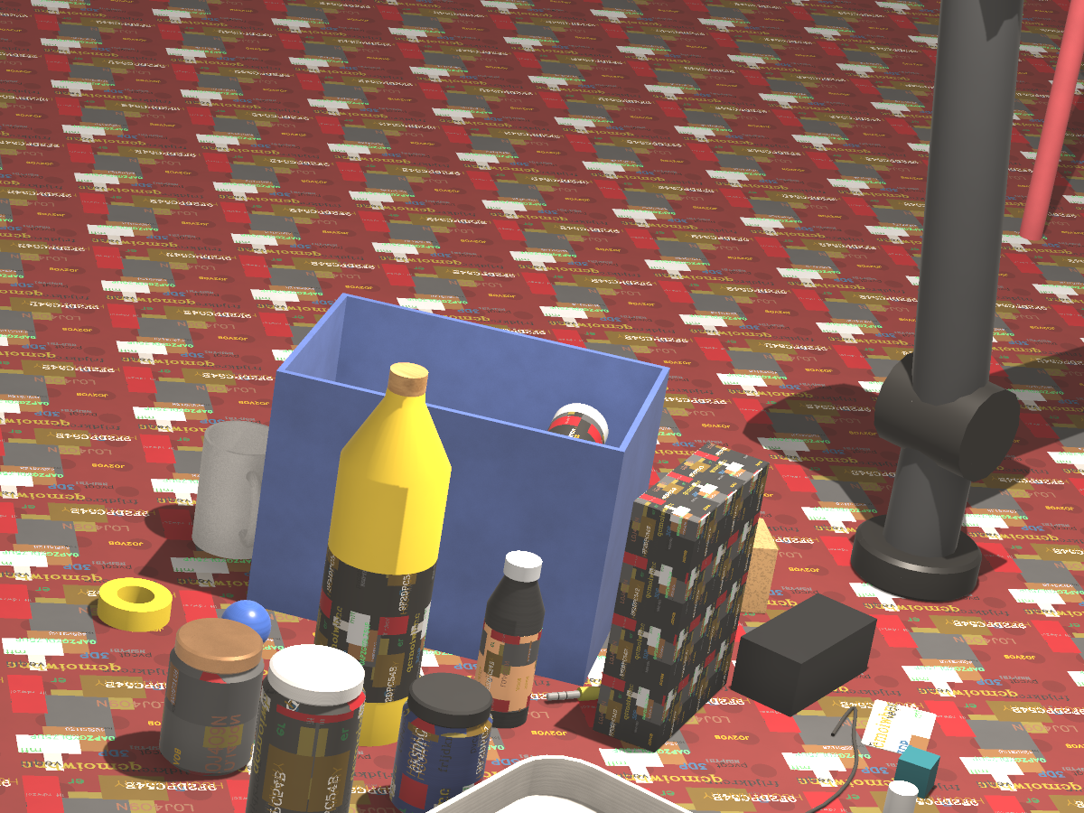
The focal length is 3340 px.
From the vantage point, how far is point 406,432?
8.495 ft

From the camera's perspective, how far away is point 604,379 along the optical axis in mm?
2934

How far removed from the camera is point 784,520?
10.489 ft

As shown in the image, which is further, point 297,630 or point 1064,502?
point 1064,502

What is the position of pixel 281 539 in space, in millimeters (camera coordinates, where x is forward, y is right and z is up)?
(2841, -222, -113)

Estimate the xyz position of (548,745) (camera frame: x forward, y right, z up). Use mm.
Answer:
(2724, 6, -277)

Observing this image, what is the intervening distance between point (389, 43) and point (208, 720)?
6.398 ft

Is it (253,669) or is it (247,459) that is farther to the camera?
(247,459)

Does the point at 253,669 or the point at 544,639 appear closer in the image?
the point at 253,669

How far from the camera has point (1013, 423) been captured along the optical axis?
3061 millimetres

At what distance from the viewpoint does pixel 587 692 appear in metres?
2.798

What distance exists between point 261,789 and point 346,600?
0.670ft

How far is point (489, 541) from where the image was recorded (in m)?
2.798

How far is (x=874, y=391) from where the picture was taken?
3.532m

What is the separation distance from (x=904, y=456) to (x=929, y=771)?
42.6cm

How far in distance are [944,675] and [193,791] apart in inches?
28.75

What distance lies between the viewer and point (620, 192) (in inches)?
156.89
